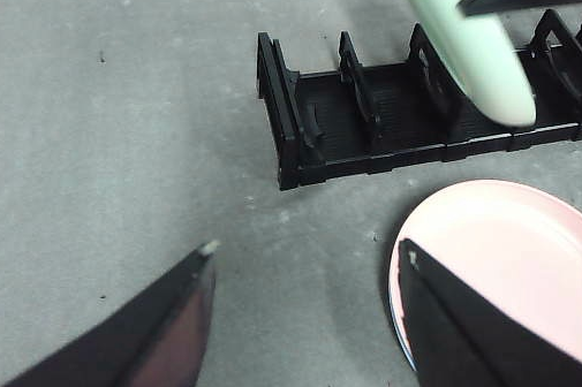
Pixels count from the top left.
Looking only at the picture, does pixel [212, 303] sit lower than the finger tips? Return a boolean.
True
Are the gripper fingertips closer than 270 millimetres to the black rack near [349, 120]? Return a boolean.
False
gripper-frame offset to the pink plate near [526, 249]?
Right by 182 millimetres / down by 177 millimetres / forward by 276 millimetres
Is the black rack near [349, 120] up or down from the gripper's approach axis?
Down
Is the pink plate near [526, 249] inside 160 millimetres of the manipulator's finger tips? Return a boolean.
False
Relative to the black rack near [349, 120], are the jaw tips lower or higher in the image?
Lower
